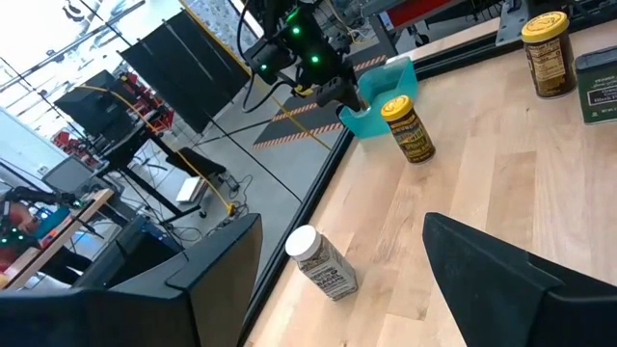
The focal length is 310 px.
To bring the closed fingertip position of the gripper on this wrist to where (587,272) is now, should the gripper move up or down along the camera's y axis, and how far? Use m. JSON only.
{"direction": "down", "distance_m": 0.069}

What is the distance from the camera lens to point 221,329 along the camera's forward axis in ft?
0.245

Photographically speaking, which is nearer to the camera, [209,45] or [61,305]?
[61,305]

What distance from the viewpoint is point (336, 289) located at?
408 mm

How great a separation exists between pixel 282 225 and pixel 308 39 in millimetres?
1714

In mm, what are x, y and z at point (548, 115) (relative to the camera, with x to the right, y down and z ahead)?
(335, -87, 437)

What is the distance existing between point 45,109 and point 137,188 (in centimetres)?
195.7

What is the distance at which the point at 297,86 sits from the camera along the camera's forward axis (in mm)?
599

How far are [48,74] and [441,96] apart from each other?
4881mm

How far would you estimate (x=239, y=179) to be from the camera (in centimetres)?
314.0

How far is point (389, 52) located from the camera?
94.79 inches

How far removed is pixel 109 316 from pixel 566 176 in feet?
1.487

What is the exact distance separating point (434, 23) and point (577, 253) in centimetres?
322.0

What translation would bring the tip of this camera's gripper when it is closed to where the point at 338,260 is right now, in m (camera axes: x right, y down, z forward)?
(0.025, 0.088, 0.286)

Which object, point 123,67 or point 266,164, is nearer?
point 266,164

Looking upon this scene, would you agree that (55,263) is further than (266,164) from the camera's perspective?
No

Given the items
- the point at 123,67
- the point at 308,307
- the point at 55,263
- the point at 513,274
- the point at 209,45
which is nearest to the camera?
the point at 513,274

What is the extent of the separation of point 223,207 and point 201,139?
2541 millimetres

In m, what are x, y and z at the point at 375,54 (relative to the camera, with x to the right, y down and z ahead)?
(0.677, -1.280, 3.268)

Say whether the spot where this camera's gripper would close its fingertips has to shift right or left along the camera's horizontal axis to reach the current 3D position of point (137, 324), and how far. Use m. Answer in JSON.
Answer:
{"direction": "left", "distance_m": 0.035}

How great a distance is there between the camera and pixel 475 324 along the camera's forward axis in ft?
0.254

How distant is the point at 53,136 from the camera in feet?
11.909

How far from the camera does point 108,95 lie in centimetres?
254.9

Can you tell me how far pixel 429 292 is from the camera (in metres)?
0.355

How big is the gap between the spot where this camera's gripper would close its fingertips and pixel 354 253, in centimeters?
37.0

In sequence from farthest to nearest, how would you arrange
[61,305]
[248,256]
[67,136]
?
1. [67,136]
2. [248,256]
3. [61,305]

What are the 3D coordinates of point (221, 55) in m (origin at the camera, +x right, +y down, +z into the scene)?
(-1.583, -2.138, 5.497)
